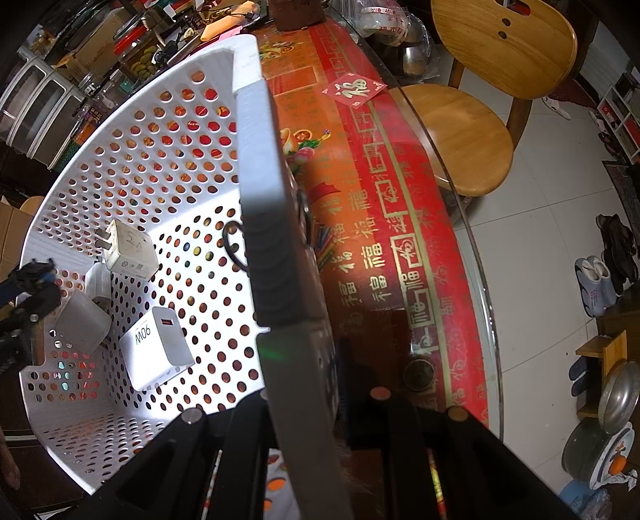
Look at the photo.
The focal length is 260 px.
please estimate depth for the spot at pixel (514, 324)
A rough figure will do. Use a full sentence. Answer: The picture puts the spot at pixel (514, 324) at a depth of 76 centimetres.
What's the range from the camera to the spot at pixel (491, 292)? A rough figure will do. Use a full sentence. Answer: The camera sees the spot at pixel (491, 292) at a depth of 82 centimetres.
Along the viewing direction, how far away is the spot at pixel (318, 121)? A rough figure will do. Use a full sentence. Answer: The distance between the lens and the spot at pixel (318, 121) is 22 centimetres.
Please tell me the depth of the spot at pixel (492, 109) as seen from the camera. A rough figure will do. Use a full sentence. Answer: The range from the camera to the spot at pixel (492, 109) is 101 centimetres.
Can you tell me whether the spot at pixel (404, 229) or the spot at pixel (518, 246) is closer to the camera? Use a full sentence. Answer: Comparing the spot at pixel (404, 229) with the spot at pixel (518, 246), the nearer to the camera is the spot at pixel (404, 229).
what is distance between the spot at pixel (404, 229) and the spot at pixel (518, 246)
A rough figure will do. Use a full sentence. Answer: The 3D distance between the spot at pixel (404, 229) and the spot at pixel (518, 246) comes to 101 centimetres.
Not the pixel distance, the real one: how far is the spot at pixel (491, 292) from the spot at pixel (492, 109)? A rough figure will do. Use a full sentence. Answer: A string stretched from the spot at pixel (491, 292) to the spot at pixel (492, 109) would measure 106 centimetres.
